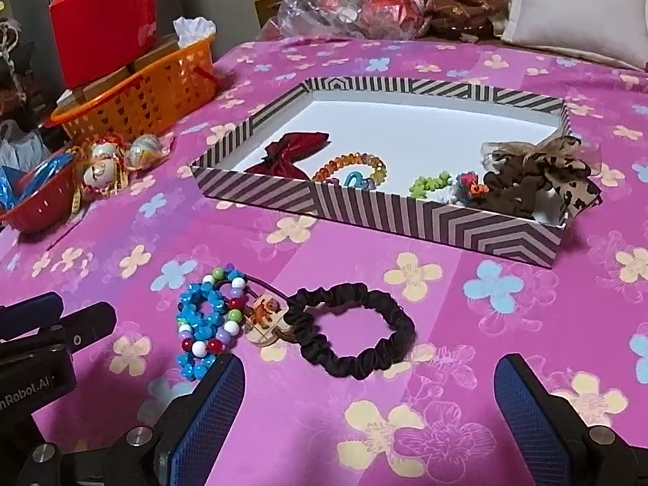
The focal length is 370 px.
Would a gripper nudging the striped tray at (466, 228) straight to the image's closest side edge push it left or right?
right
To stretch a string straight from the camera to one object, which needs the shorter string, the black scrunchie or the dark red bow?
the black scrunchie
